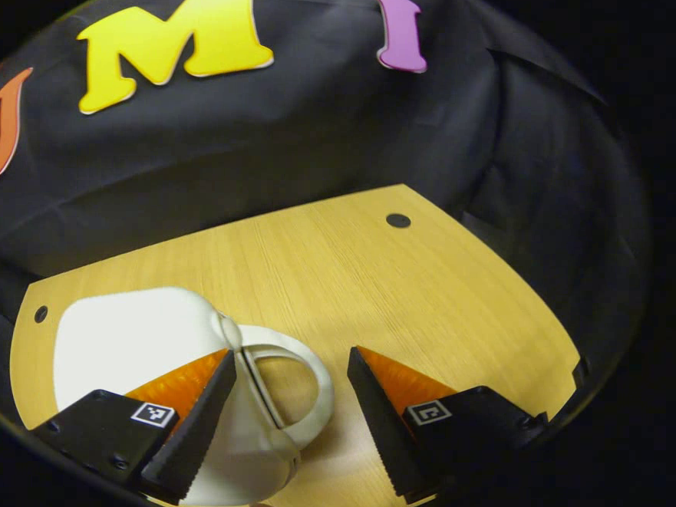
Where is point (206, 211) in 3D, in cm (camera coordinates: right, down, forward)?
(-24.5, -9.1, 40.1)

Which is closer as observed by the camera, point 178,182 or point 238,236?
point 178,182

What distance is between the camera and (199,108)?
26.5cm

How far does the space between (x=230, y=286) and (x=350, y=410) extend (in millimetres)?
265

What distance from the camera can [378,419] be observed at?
0.084 metres

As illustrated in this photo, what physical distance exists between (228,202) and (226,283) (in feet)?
0.587

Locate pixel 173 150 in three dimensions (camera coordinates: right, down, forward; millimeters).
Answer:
(-256, -192, 293)

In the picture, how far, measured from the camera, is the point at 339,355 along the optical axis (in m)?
0.274

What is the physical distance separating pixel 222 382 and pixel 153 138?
0.397 meters

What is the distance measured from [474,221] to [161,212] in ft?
2.690

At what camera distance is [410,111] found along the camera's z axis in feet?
1.445

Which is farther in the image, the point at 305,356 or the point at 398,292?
the point at 398,292

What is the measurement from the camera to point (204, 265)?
0.377 meters

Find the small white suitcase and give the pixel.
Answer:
(136,347)

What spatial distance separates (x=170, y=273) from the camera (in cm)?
35.4

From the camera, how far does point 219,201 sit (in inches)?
15.86

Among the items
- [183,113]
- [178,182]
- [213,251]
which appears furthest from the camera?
[213,251]

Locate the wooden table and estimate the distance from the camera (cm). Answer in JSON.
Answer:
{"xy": [420, 294], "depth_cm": 35.1}

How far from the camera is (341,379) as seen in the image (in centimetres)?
24.9
